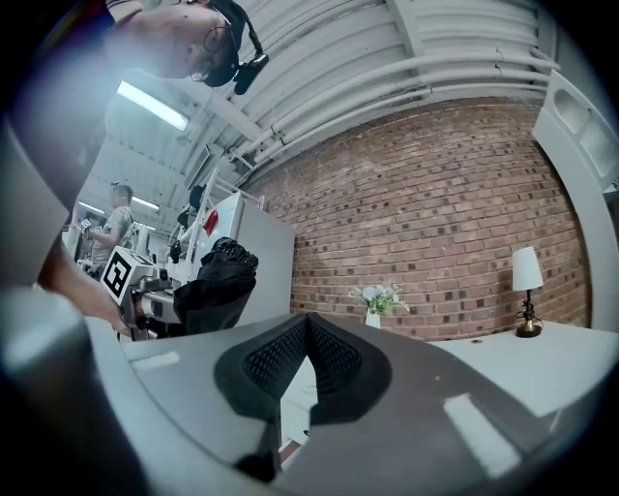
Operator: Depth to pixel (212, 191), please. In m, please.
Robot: 1.200 m.
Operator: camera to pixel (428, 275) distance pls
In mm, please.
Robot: 650 mm.
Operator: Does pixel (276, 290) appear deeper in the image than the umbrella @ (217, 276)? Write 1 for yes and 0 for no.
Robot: 1
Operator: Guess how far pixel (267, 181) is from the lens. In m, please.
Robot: 1.808 m.
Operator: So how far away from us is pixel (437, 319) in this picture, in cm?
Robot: 56.3 cm.
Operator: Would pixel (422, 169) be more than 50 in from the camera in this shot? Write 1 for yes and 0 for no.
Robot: 0
